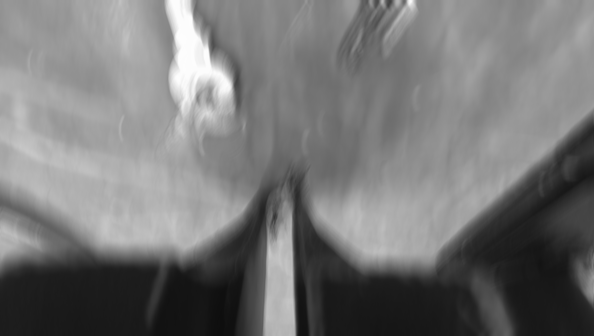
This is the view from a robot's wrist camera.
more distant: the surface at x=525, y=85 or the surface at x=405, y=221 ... The surface at x=405, y=221
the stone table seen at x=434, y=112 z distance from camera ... 4.5 inches
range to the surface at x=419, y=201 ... 6.3 inches
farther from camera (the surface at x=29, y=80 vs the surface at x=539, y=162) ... The surface at x=539, y=162
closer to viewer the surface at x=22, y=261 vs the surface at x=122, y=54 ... The surface at x=22, y=261
